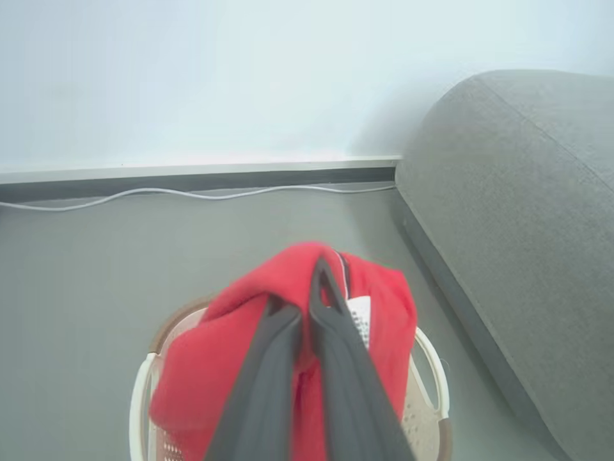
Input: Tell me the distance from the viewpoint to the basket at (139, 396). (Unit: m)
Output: Roughly 0.265 metres.
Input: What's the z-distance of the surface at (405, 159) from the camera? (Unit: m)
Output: The depth is 0.600 metres.
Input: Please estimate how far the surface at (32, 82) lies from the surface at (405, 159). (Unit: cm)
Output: It's about 62.1 centimetres.
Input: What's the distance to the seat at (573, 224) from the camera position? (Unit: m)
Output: 0.324 metres or so.
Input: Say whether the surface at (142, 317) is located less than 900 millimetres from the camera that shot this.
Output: Yep.
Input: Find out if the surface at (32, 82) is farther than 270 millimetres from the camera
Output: Yep.
